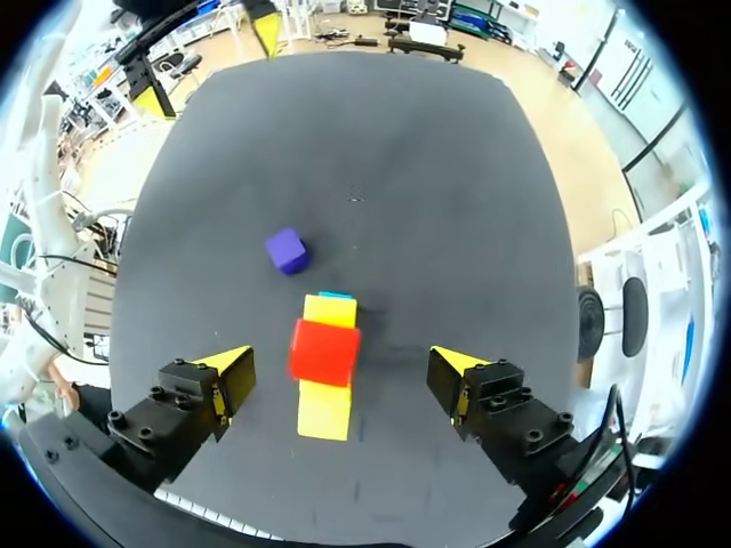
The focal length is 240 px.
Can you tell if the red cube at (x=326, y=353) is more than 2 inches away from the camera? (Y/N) Y.
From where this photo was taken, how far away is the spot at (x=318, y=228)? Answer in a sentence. The spot at (x=318, y=228) sits about 9.8 inches away.
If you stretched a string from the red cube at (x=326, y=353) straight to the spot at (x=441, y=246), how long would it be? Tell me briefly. Somewhere around 7.2 inches.
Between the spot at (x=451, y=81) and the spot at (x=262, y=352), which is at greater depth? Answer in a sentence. That's the spot at (x=451, y=81).
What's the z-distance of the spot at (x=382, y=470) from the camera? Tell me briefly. 7.2 inches.
